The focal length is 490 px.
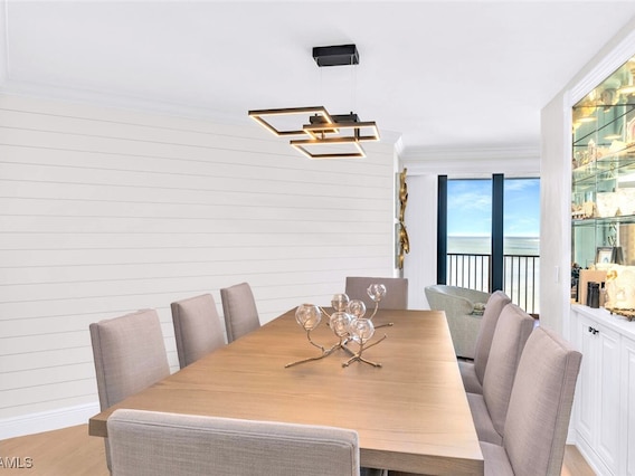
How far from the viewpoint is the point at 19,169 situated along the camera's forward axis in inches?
140

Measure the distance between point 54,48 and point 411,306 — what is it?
5626 millimetres

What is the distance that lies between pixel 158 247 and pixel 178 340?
1.85 m

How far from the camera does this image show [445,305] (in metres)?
5.48

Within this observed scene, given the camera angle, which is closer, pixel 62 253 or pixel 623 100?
pixel 623 100

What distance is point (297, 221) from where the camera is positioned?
192 inches

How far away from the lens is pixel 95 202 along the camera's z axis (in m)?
3.85

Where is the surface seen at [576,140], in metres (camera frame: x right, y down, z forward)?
(1.80, -0.68, 3.40)

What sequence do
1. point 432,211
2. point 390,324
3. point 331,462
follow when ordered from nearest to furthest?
point 331,462, point 390,324, point 432,211

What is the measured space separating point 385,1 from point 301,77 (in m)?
1.18

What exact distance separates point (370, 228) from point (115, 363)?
3638 mm

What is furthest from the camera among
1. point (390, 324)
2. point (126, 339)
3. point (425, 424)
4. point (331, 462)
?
point (390, 324)

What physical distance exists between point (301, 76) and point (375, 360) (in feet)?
6.85

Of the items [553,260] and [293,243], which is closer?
[553,260]

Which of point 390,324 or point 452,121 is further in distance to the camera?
point 452,121

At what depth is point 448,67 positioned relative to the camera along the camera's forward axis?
3.15 metres

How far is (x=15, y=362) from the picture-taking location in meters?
3.49

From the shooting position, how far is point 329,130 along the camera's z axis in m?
2.47

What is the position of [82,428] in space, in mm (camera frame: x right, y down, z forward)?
(-1775, 1437, 3646)

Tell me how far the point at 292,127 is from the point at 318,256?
131 centimetres

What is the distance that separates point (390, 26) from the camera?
2.51 meters

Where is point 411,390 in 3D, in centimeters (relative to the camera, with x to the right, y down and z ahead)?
(32, 52, 165)

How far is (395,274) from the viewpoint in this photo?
5747mm
